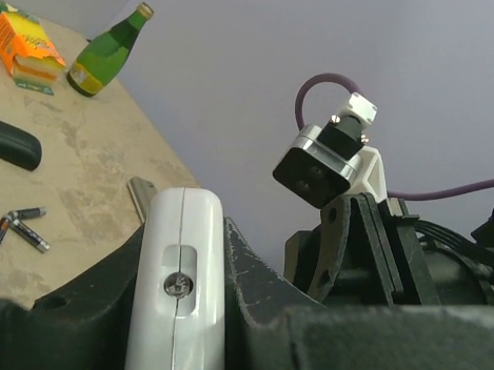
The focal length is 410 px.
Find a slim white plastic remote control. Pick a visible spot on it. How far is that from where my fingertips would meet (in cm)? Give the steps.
Where the fingertips would meet: pixel (193, 227), depth ≈ 14.8 cm
Slim white plastic remote control: pixel (175, 340), depth ≈ 6.7 cm
Ahead = object depth - fingertip depth = 6.7 - 14.8 = -8.1 cm
Right of the fingertips ≈ 0.1 cm
Down from the fingertips ≈ 0.5 cm
Straight-line distance = √(ahead² + right² + down²) = √((-8.1)² + 0.1² + 0.5²) = 8.1 cm
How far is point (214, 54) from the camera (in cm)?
86.0
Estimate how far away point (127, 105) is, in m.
0.835
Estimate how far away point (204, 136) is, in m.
0.869
